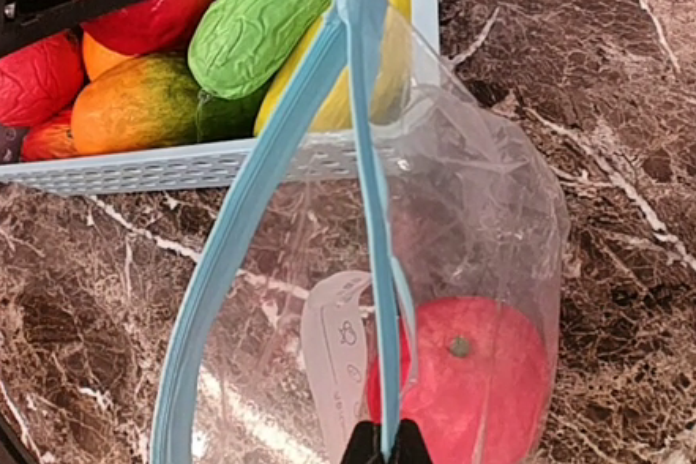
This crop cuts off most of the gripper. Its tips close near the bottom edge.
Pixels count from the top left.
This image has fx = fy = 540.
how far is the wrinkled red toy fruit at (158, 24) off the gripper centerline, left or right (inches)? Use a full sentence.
The left/right displacement of the wrinkled red toy fruit at (158, 24) relative to the tool tip is 4.1 inches left.

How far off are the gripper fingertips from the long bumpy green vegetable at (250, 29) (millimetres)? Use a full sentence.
The gap from the gripper tips to the long bumpy green vegetable at (250, 29) is around 179 millimetres.

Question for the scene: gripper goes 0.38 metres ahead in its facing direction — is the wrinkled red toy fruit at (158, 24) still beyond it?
No

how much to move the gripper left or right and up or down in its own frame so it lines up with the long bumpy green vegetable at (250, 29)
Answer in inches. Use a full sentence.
To line the gripper up with the long bumpy green vegetable at (250, 29) in its own frame, it should move 2.3 inches left and 1.8 inches up.

